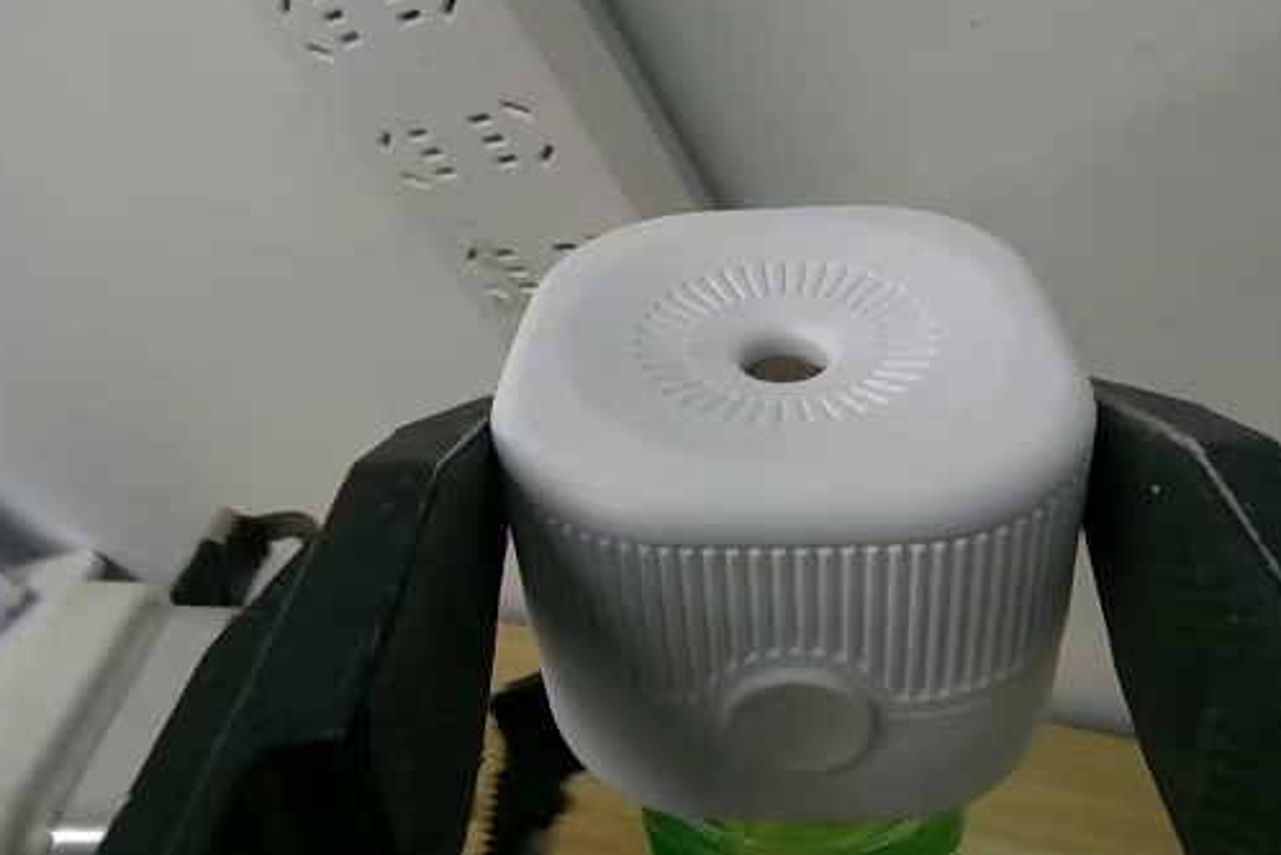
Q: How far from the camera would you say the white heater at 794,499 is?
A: Around 3.1 in.
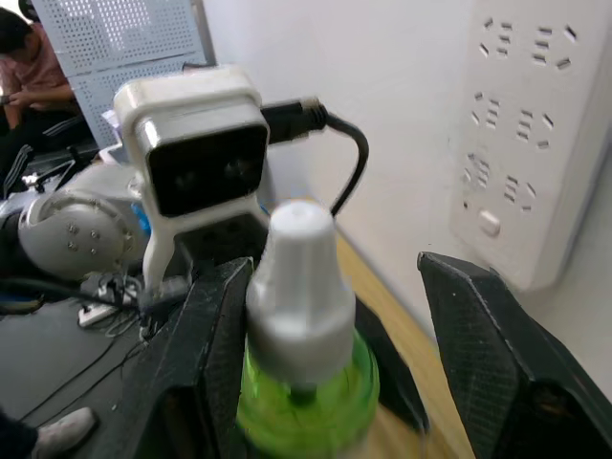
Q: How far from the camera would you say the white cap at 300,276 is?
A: Around 3.1 in.
